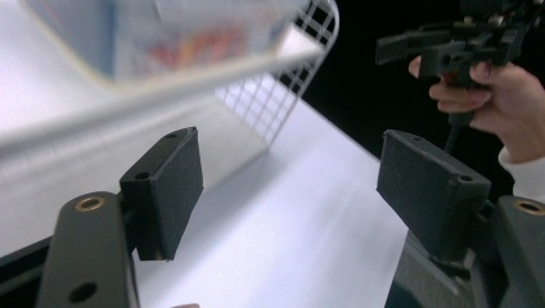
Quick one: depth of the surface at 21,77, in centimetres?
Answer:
The surface at 21,77 lies at roughly 14.3 centimetres from the camera.
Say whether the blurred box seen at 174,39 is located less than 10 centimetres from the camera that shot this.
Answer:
no
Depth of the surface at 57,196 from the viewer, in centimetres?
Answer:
In this image, the depth of the surface at 57,196 is roughly 28.9 centimetres.
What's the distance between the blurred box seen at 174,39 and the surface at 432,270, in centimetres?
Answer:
Measured in 3D, the distance from the blurred box seen at 174,39 to the surface at 432,270 is 168.1 centimetres.
